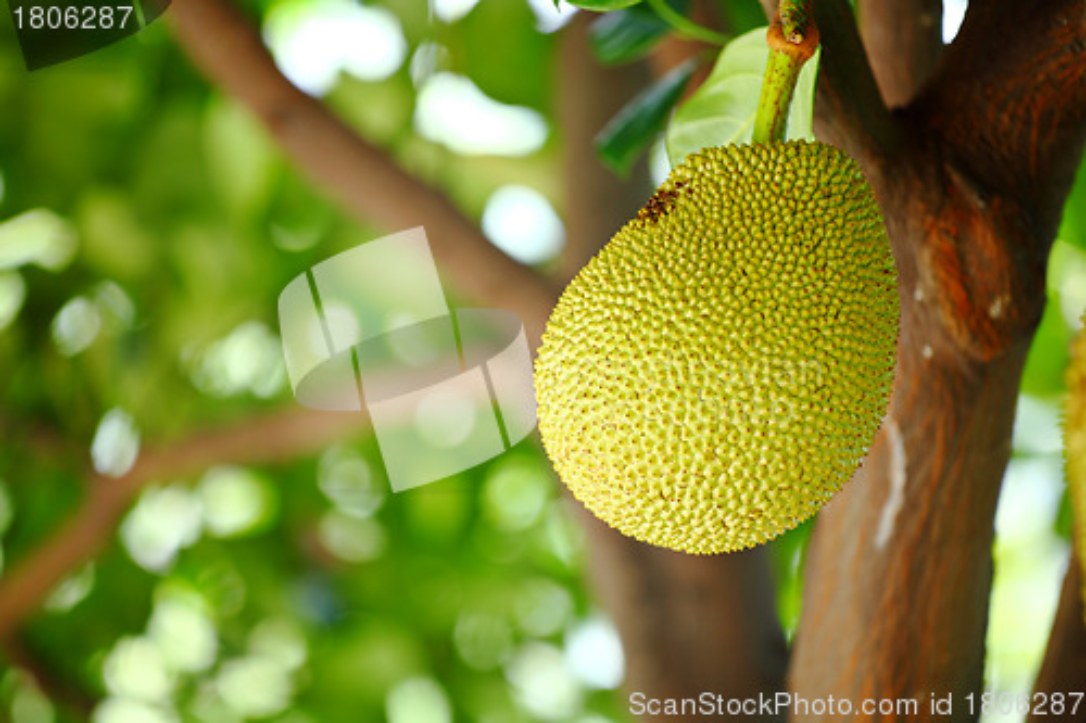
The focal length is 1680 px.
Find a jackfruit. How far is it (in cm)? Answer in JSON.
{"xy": [726, 350], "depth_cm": 108.6}
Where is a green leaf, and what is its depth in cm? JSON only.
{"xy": [737, 100], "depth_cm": 127.9}
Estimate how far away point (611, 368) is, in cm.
111.4
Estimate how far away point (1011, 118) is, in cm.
125.1
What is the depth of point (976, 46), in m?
1.257
